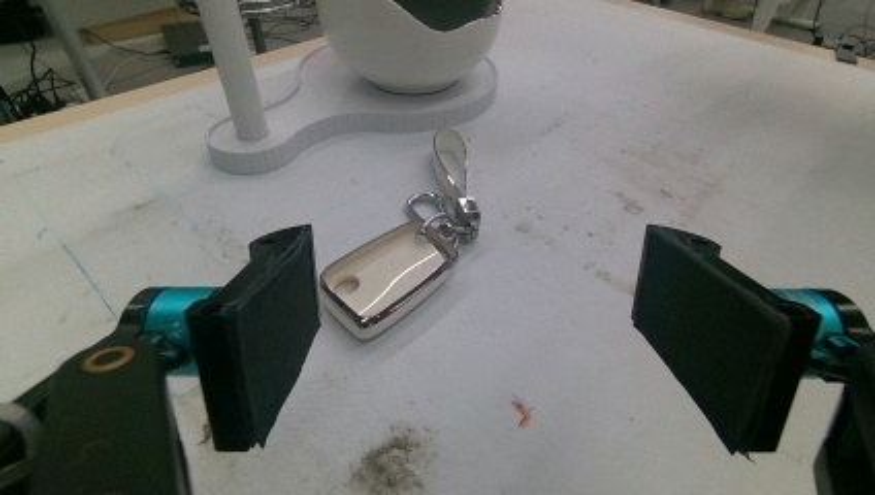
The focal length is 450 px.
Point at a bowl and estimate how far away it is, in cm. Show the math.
Pixel: (411, 44)
Edge pixels: (331, 47), (490, 47)
Size in pixels = 490 − 331 = 159 px
Real size ≈ 11.5 cm
Distance from the camera = focal length × real size / size in pixels = 450 × 11.5 / 159 = 32.5 cm
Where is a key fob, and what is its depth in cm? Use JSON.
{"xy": [378, 283], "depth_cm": 21.1}
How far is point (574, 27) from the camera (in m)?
0.526
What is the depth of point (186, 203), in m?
0.267
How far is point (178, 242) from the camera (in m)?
0.243
